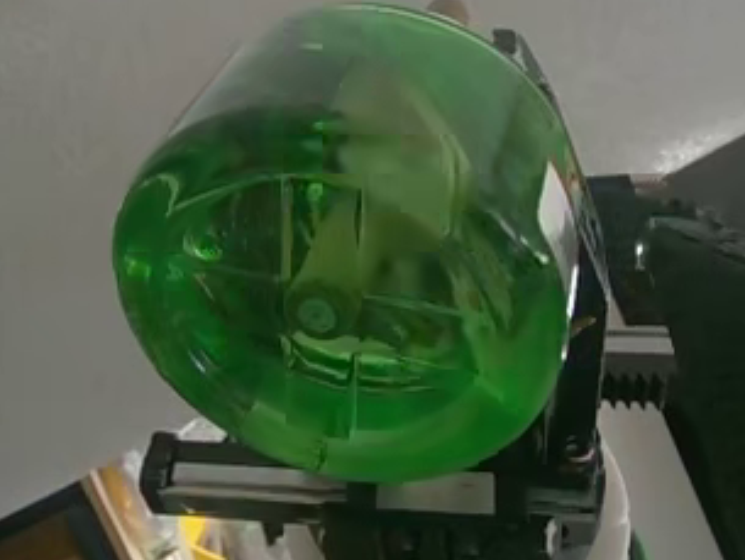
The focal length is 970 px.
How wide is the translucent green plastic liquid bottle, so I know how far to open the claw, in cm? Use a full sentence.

The breadth of the translucent green plastic liquid bottle is about 4.3 cm.

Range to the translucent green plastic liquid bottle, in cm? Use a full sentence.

The translucent green plastic liquid bottle is at a depth of 8.7 cm.

